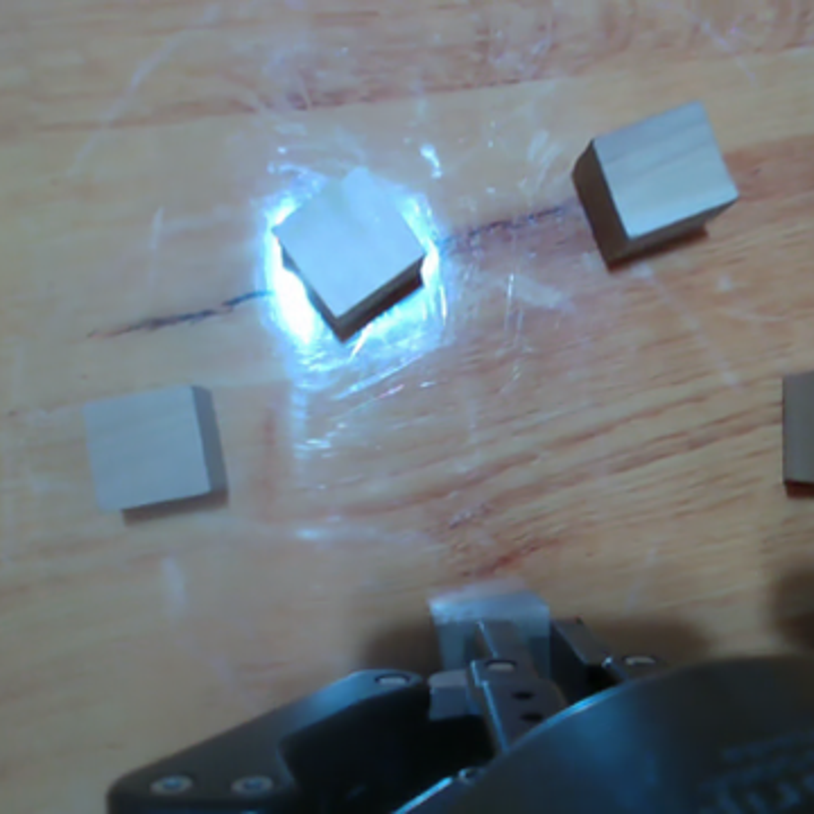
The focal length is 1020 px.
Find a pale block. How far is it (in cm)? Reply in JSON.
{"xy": [154, 444], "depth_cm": 26.3}
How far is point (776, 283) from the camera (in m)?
0.29
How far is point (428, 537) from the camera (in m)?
0.29
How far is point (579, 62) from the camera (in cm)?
29.6
